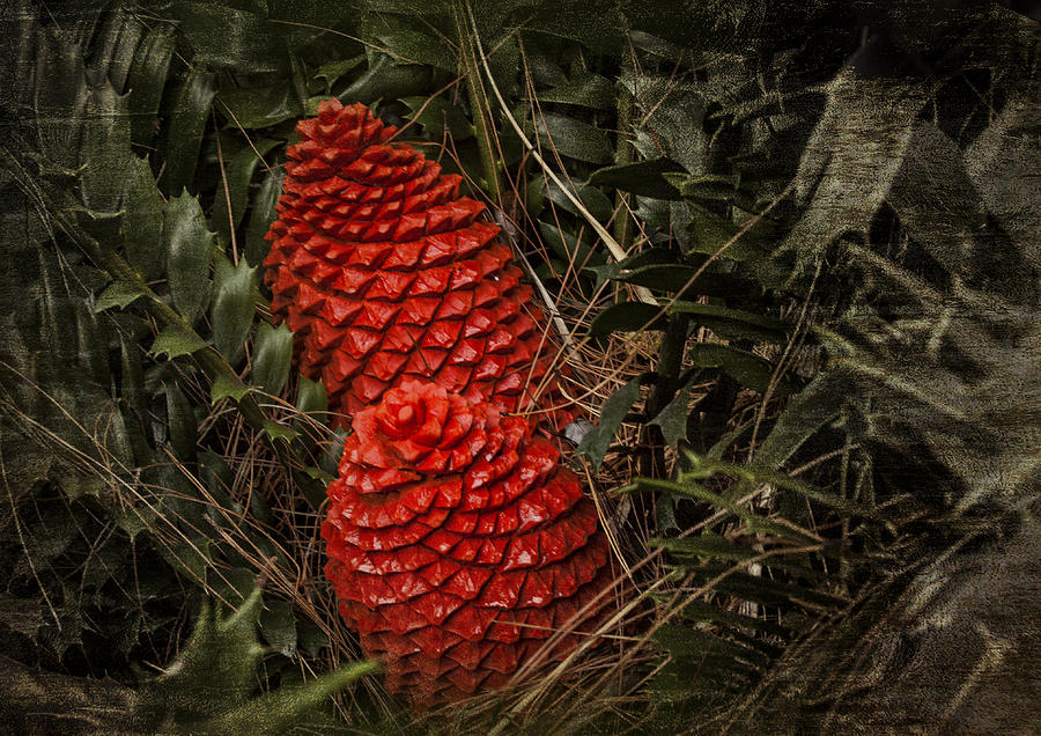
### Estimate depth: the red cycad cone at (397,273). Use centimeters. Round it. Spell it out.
Seventy-five centimetres

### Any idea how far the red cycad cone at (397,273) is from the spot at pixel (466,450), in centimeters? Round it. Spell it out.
Fifteen centimetres

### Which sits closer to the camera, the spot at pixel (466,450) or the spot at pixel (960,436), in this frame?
The spot at pixel (960,436)

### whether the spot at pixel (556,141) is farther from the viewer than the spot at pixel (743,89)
Yes

